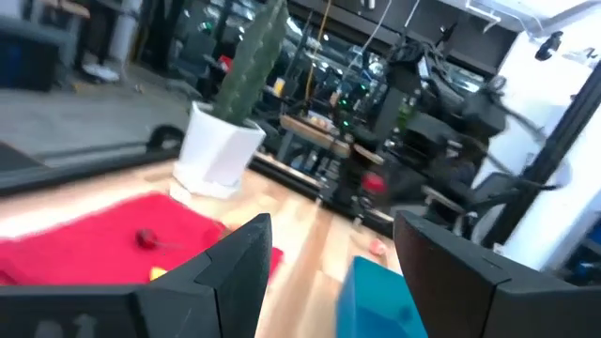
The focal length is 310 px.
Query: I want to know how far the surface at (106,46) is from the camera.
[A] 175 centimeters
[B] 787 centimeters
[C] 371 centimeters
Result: C
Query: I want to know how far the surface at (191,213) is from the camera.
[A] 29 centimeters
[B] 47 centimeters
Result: B
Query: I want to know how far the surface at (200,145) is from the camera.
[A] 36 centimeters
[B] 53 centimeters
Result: B
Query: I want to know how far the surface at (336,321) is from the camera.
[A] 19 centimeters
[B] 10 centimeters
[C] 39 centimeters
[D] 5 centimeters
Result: C
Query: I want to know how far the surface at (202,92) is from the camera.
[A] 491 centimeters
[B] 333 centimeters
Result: A
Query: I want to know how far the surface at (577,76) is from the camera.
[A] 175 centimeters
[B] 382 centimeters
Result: B
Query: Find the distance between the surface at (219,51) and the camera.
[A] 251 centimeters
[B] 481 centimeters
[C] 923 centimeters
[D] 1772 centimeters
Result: B
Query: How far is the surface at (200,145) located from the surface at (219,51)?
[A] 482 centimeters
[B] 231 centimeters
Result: A
